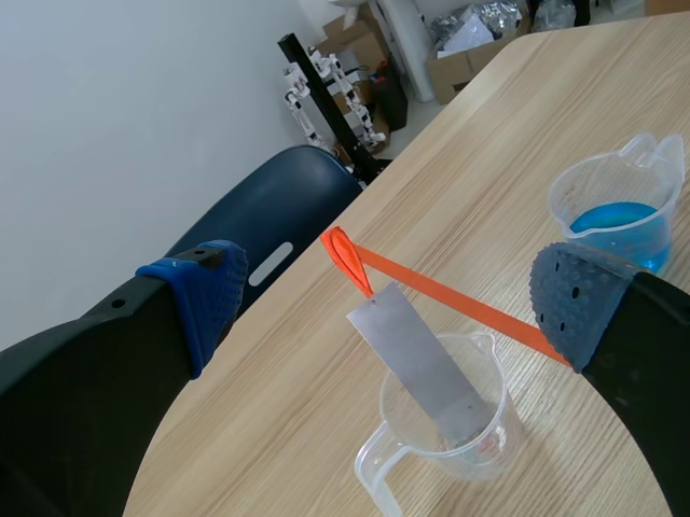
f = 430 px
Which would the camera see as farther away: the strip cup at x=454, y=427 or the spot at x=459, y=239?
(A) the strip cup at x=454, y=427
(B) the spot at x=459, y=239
(B)
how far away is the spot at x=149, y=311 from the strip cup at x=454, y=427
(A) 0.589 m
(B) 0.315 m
(B)
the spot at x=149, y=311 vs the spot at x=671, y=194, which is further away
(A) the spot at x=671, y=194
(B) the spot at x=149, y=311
(A)
